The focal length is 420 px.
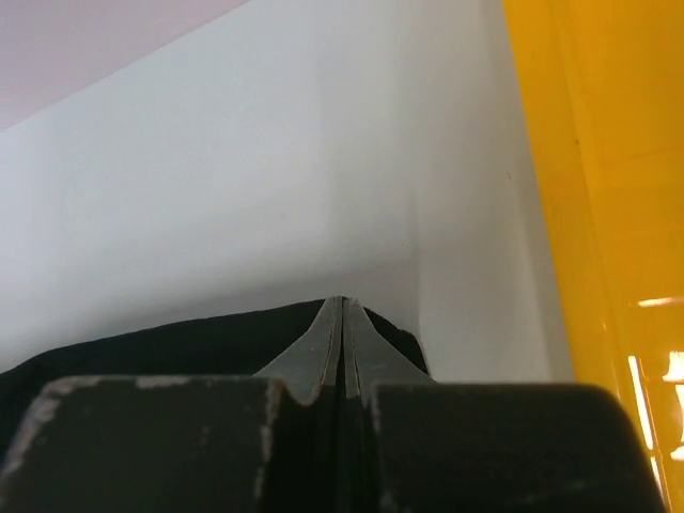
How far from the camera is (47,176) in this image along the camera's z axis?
0.39 m

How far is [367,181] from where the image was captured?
23.0cm

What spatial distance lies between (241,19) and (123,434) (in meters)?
0.29

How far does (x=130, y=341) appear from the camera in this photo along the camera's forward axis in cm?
28.2

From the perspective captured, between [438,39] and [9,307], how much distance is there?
46.6 cm

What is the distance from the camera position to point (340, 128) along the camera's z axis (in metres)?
0.24

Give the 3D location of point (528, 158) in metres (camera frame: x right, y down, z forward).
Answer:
(0.081, -0.044, 0.191)

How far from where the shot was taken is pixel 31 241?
399mm

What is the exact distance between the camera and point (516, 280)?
0.19 m

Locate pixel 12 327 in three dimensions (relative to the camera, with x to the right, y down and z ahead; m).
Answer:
(-0.334, 0.073, 0.409)

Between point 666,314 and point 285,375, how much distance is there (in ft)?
0.51

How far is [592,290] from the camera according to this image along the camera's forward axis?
0.15 m

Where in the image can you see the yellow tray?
(581, 160)

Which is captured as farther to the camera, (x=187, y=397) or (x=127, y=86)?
(x=127, y=86)

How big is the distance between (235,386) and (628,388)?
0.17 metres

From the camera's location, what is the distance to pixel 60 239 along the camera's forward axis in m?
0.38

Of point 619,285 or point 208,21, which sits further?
point 208,21

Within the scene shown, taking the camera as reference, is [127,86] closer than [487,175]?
No
